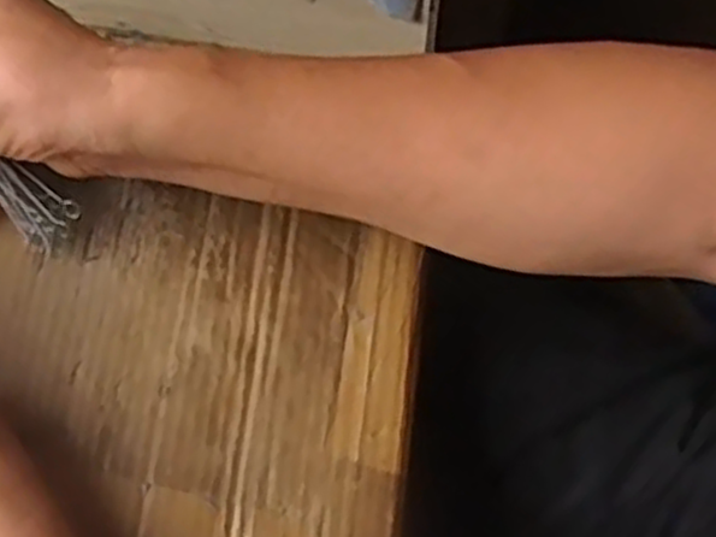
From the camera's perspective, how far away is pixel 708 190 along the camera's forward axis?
1.106 feet

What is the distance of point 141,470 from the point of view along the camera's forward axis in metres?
0.352

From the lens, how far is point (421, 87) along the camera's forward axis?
0.336 metres

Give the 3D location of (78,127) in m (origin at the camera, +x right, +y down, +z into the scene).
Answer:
(-0.100, -0.050, 0.311)

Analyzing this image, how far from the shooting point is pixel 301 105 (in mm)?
327

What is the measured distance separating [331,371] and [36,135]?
15.9 centimetres

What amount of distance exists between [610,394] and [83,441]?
28.9cm

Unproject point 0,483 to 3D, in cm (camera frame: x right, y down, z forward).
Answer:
(-12.6, 7.5, 29.0)

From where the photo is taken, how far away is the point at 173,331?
379 mm

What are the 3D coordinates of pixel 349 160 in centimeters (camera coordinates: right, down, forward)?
(-0.5, -3.8, 33.4)

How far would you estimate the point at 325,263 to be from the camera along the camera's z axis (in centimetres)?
40.7

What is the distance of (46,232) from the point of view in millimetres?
368

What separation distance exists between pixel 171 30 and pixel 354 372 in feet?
0.628

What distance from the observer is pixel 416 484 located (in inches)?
18.05

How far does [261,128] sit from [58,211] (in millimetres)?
106

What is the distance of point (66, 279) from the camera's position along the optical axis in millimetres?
380
